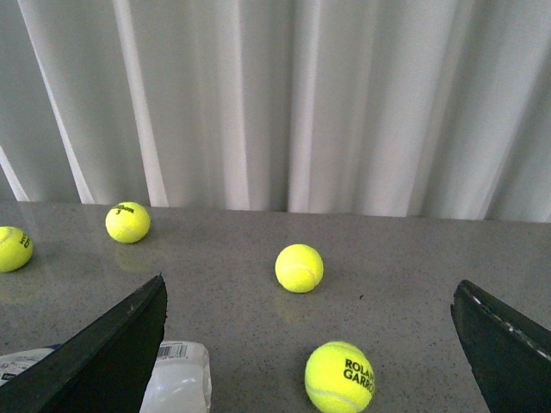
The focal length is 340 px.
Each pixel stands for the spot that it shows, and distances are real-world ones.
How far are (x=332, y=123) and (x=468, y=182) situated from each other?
29.4 centimetres

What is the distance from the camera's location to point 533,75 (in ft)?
1.743

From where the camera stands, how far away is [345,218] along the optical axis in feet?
2.241

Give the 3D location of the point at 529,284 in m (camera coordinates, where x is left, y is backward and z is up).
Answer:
(-0.390, -0.522, -0.113)

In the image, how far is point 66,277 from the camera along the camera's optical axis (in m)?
0.513

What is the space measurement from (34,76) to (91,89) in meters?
0.099

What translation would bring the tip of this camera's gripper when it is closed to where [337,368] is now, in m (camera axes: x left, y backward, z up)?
(-0.048, -0.213, -0.123)

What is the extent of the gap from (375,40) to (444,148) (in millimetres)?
250

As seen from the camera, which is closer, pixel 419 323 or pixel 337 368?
pixel 337 368

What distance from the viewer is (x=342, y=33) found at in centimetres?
52.0

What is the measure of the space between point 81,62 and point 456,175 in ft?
2.313

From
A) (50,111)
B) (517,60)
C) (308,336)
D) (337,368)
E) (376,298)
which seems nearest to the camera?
(337,368)

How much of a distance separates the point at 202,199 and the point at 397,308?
1.453 ft

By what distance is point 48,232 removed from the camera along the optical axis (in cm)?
61.3

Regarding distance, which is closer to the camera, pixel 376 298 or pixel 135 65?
pixel 376 298

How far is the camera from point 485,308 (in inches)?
3.33

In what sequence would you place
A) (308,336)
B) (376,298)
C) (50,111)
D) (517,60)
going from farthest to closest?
1. (50,111)
2. (517,60)
3. (376,298)
4. (308,336)

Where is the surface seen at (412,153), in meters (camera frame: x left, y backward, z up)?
(-0.249, -0.621, 0.104)

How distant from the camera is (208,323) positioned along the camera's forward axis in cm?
44.1

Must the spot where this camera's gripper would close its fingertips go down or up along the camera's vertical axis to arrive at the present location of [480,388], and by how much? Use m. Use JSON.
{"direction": "down", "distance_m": 0.024}

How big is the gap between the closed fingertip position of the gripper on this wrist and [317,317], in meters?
0.376

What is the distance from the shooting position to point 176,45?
0.557 metres

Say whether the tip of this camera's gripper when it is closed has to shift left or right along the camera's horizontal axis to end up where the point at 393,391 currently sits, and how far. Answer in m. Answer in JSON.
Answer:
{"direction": "right", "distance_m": 0.119}

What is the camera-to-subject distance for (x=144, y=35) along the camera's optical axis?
1.709 ft

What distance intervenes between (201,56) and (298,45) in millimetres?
166

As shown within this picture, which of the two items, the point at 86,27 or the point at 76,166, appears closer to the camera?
the point at 86,27

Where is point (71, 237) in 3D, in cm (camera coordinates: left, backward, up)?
(36.3, -60.4, -4.7)
